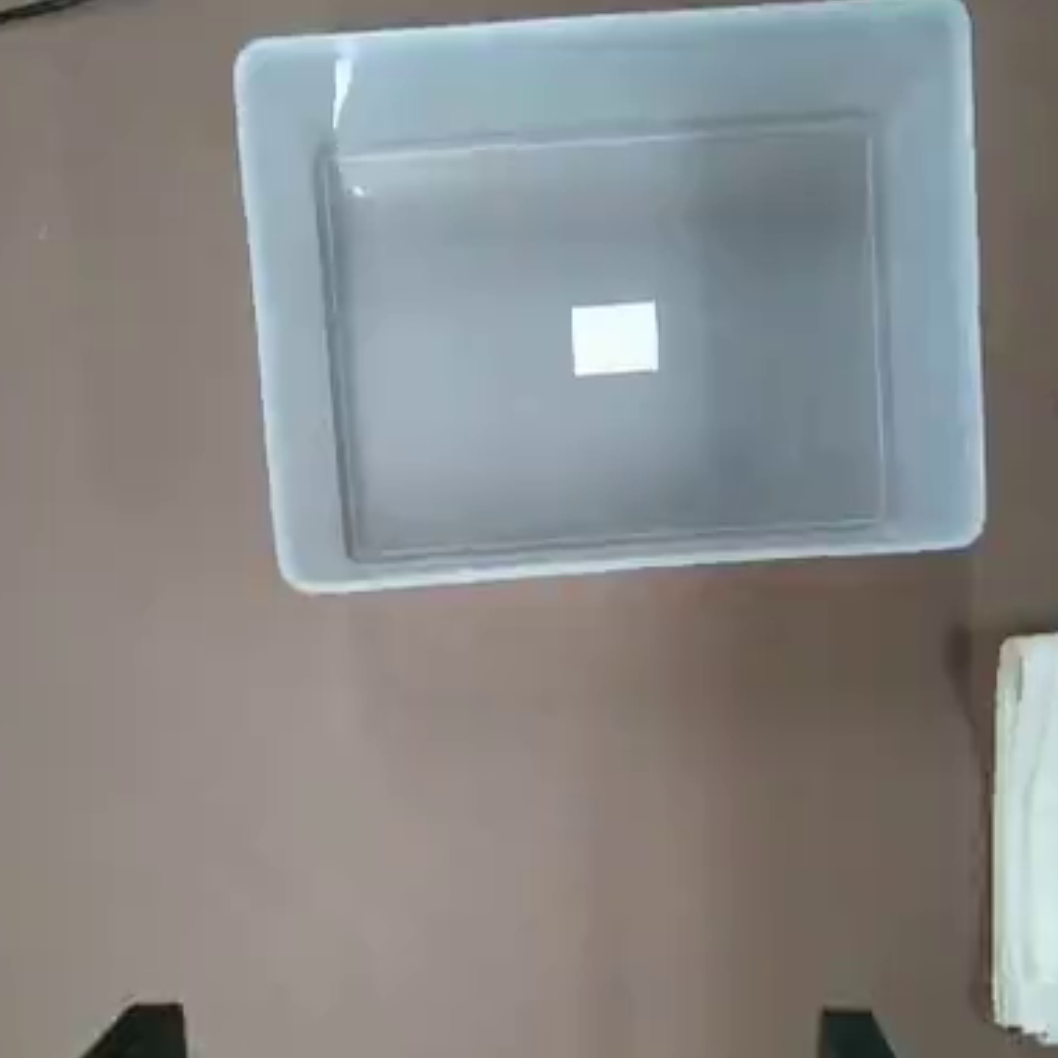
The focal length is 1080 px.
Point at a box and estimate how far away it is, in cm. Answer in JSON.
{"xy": [298, 526], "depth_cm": 51.7}
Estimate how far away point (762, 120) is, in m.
0.560
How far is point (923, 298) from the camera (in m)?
0.522
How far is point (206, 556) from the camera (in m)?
0.586
